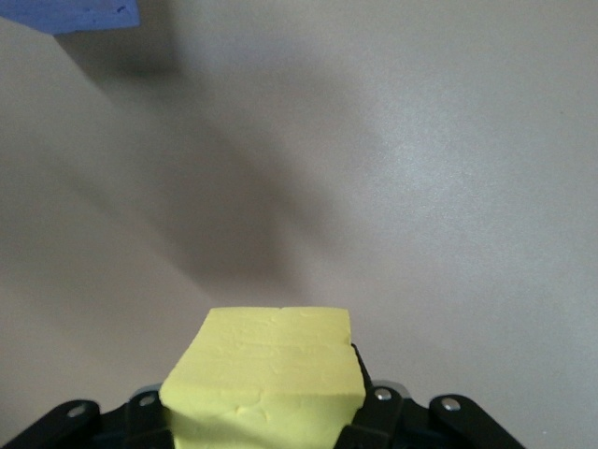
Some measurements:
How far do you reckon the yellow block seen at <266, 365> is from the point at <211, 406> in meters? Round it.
around 0.02 meters
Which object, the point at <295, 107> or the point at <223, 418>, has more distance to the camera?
the point at <295, 107>
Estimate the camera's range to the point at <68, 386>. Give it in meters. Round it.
around 0.30 meters
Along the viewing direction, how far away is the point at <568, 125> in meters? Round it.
around 0.21 meters
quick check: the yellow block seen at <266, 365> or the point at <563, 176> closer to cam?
the yellow block seen at <266, 365>
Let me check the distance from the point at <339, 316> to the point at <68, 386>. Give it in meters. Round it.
around 0.27 meters
